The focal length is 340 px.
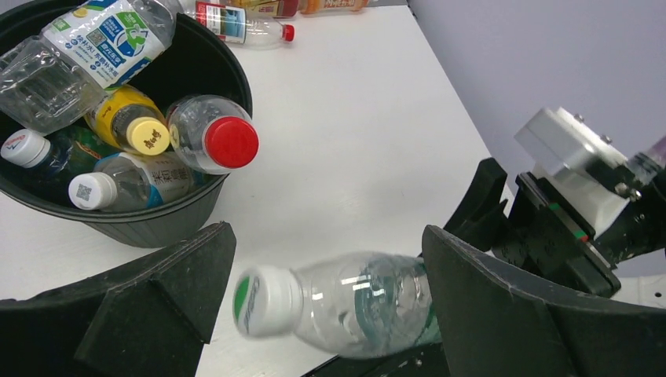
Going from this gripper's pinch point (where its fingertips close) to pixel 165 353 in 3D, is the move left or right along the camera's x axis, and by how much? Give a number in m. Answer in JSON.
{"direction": "left", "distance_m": 0.043}

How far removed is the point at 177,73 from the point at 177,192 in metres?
0.167

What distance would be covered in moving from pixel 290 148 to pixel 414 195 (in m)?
0.281

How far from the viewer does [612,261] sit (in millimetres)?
230

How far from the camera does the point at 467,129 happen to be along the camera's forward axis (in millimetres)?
860

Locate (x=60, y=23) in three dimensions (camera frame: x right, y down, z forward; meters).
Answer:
(-0.232, -0.141, 0.281)

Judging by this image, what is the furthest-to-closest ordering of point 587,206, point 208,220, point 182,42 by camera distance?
point 208,220, point 182,42, point 587,206

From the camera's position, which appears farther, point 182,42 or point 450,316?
point 182,42

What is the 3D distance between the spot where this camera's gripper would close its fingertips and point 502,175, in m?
0.156

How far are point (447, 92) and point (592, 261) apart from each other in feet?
2.486

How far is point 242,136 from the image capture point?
0.664ft

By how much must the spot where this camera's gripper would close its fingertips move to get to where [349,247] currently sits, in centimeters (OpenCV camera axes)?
(2.6, 8.7, 48.9)

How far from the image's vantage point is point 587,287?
7.43 inches

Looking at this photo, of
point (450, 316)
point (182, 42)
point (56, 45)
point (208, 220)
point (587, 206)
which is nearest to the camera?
point (450, 316)

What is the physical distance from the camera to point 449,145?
81.8cm

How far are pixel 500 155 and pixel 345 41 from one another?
0.494 metres

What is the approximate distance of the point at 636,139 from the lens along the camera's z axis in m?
0.641

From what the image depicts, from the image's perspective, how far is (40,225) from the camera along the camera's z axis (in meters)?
0.482

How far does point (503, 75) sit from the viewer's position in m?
0.818

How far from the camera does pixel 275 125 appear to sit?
26.33 inches

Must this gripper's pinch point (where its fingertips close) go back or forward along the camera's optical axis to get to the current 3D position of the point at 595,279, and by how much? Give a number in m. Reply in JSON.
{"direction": "forward", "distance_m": 0.042}

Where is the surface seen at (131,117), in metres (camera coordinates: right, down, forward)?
(-0.174, -0.063, 0.286)

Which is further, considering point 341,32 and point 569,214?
point 341,32

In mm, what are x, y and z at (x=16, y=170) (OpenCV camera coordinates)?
(-277, -19, 291)

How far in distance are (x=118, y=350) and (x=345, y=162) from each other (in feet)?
2.083

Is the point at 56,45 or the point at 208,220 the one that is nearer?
the point at 56,45

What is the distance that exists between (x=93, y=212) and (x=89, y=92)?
11.8cm
